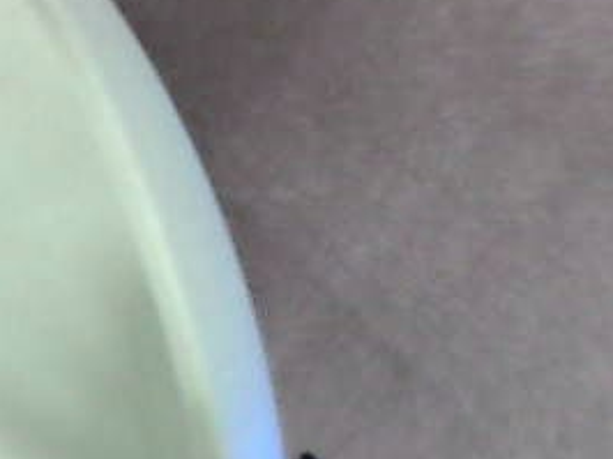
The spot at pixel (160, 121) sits 0.111 m from the camera.
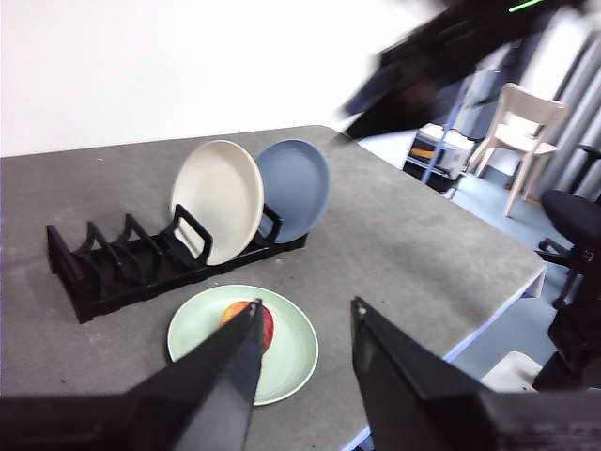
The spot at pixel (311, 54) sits 1.189 m from the camera.
